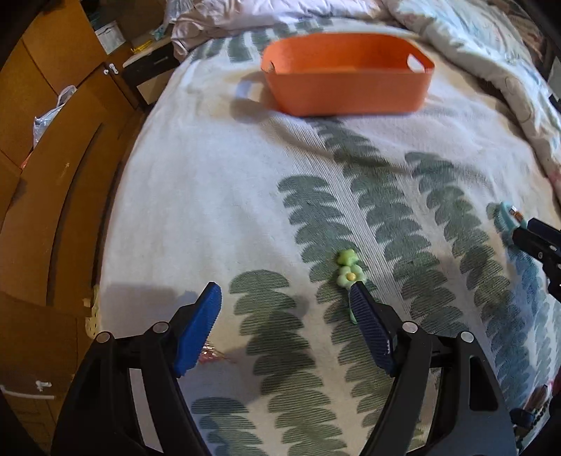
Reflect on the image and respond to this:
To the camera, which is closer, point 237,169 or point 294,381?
point 294,381

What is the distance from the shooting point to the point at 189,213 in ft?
0.610

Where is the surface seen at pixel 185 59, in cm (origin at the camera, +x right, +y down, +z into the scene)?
(-29.1, -51.1, 45.7)

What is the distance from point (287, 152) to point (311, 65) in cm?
18.0

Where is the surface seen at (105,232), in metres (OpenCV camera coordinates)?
(-0.800, 0.017, 0.747)

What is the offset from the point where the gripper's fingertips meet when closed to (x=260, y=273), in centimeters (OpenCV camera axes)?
(-1.6, -0.1, 3.0)

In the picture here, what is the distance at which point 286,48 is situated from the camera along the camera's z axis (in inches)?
8.95

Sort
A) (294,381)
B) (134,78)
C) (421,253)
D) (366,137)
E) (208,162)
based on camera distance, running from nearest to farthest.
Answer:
(294,381) → (421,253) → (366,137) → (208,162) → (134,78)

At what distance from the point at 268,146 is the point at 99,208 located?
2.879 feet

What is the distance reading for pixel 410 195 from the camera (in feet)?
0.555

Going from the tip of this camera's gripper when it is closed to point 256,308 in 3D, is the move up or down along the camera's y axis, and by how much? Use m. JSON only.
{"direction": "down", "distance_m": 0.024}

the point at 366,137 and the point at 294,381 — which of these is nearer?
the point at 294,381

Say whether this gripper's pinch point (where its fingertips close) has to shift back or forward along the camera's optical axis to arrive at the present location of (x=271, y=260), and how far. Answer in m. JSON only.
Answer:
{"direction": "forward", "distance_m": 0.034}

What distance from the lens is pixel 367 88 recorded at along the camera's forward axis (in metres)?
0.172

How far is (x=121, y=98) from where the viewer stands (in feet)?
2.835

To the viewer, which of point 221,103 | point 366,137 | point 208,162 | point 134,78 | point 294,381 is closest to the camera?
point 294,381

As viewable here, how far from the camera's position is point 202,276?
162mm

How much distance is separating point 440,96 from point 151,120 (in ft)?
1.570

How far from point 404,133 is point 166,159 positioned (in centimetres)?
27.2

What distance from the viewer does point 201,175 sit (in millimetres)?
203

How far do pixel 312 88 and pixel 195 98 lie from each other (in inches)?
7.78

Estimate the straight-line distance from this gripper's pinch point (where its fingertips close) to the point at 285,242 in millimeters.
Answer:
46

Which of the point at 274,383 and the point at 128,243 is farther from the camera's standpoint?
the point at 128,243

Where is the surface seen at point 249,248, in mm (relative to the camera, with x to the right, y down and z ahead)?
(-25, 16, 169)

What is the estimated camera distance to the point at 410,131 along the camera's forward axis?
189 millimetres

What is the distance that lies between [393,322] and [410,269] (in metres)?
0.090

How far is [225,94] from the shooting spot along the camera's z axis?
0.257 m
